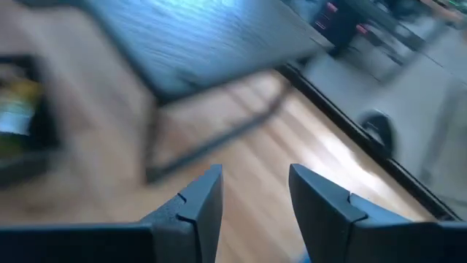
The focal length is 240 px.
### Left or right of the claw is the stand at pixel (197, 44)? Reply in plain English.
Left, I think.

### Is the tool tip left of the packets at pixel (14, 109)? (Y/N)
N.

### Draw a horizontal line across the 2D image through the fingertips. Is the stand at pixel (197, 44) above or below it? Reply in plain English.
In the 2D image, the stand at pixel (197, 44) is above the fingertips.

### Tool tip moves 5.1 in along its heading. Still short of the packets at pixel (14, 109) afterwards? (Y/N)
N.

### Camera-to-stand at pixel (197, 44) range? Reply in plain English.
Its depth is about 7.0 in.

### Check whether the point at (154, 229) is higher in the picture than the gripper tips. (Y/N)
N.

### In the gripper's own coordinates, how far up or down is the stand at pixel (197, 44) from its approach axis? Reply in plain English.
Offset is 2.2 in up.

